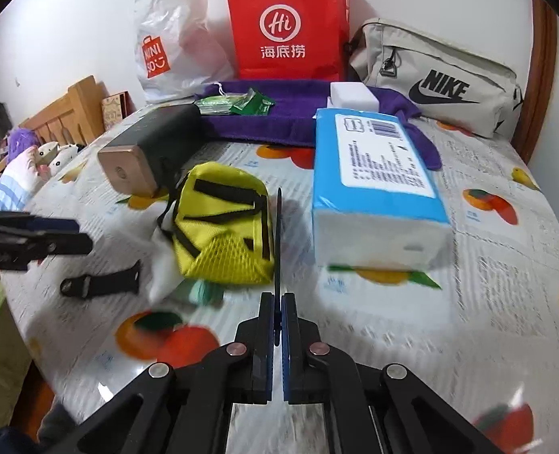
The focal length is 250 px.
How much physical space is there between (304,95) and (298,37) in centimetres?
13.1

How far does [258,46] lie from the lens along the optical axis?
0.417m

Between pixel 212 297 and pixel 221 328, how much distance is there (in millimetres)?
22

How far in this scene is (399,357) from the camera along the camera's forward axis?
12.3cm

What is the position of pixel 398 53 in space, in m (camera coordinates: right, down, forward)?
(0.218, -0.320, 0.333)

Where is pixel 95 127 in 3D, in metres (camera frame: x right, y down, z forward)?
(-0.769, -0.429, 0.766)

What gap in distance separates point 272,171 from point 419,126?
11.17 inches

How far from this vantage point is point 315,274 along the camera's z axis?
16.9cm

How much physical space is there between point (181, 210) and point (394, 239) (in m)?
0.140

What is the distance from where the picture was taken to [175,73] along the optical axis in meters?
0.436

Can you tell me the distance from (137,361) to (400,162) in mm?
231

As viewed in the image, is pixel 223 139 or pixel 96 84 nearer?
pixel 223 139

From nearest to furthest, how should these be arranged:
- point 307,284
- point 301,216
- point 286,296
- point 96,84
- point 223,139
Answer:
point 286,296 → point 307,284 → point 301,216 → point 223,139 → point 96,84

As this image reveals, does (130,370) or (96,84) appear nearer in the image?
(130,370)

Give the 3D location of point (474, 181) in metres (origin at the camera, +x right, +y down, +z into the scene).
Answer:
(0.250, -0.062, 0.241)

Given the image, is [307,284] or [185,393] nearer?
[185,393]

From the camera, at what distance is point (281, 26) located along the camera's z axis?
1.210ft

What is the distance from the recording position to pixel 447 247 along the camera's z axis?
0.177m

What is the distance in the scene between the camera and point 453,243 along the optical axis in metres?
0.180

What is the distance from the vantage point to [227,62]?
0.474 metres

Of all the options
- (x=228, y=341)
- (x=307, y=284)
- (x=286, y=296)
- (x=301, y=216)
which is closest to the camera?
(x=286, y=296)

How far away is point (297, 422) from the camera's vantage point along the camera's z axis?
0.105m

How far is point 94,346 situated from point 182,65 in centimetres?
53.0
